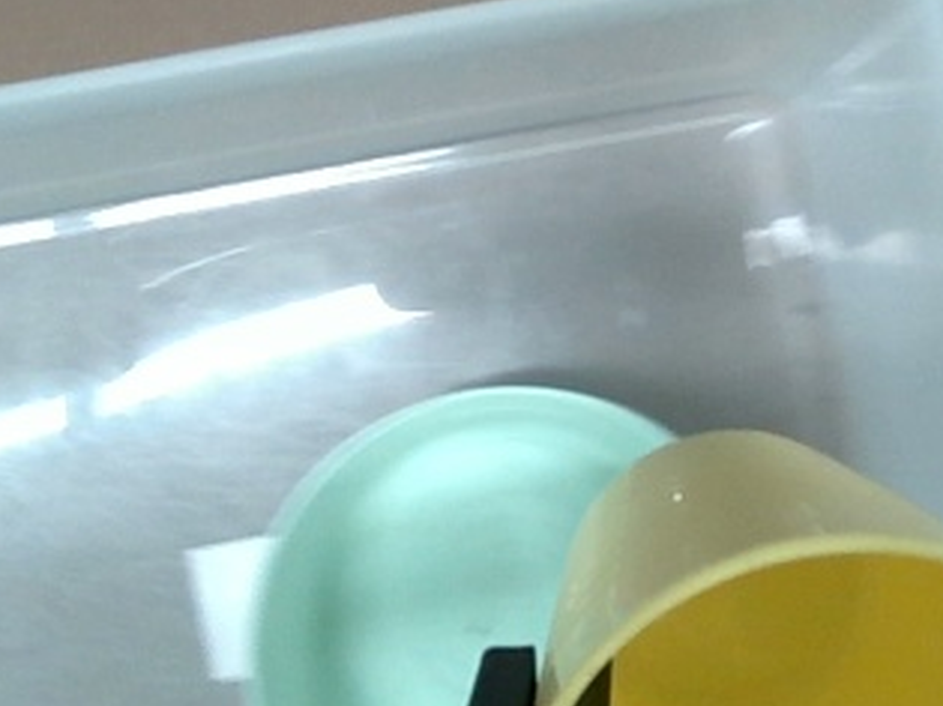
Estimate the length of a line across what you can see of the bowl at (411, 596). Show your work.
Real size ≈ 11.8 cm
Opposite edges: (248, 705), (643, 419)
Size in pixels = √((643 − 248)² + (705 − 419)²) = 488 px
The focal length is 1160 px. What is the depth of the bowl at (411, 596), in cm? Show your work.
Distance = focal length × real size ÷ size in pixels = 1160 × 11.8 ÷ 488 = 28.0 cm
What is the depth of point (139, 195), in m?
0.301
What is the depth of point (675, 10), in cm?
22.1
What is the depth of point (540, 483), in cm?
31.2
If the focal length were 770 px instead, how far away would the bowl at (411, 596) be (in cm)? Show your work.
Distance = focal length × real size ÷ size in pixels = 770 × 11.8 ÷ 488 = 18.6 cm
